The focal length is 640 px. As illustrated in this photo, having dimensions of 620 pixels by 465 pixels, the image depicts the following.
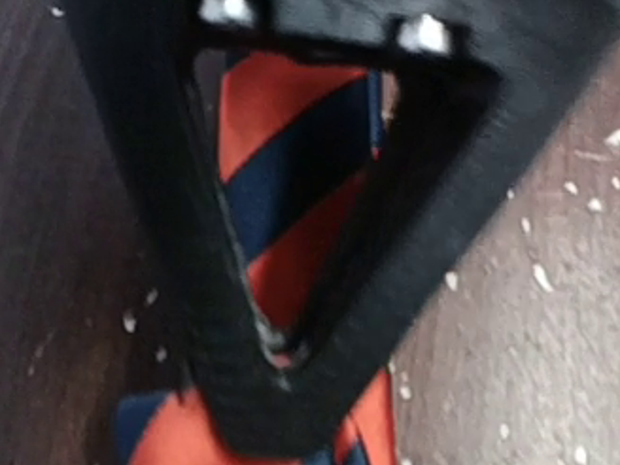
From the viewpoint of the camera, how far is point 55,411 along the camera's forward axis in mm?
123

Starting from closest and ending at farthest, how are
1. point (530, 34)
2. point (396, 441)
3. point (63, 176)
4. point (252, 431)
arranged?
point (530, 34)
point (252, 431)
point (396, 441)
point (63, 176)

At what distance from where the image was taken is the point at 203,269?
0.248 ft

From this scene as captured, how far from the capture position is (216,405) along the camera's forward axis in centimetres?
8.5

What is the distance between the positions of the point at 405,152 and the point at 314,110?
0.06 meters

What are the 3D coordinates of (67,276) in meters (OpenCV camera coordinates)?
(-0.054, 0.010, 0.136)

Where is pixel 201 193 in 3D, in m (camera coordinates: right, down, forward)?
(-0.012, -0.004, 0.071)

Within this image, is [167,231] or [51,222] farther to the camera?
[51,222]

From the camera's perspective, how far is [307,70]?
0.466 ft

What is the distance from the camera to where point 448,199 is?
0.07 meters

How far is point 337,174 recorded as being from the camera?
0.13 m

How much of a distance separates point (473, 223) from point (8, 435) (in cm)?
10.5

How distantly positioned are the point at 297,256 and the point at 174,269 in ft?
0.16

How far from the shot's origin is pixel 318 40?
64 millimetres

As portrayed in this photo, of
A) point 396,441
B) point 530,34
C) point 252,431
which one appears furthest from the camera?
point 396,441

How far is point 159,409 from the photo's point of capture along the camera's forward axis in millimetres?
92

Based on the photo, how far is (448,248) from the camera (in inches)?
3.06

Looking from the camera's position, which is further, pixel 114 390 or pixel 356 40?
pixel 114 390

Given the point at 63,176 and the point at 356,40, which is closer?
the point at 356,40

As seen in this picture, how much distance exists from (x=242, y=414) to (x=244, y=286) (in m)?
0.02

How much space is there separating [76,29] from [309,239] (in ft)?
0.24

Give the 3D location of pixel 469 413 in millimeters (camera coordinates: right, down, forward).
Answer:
(33, 37, 124)

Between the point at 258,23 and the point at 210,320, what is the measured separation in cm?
3.7
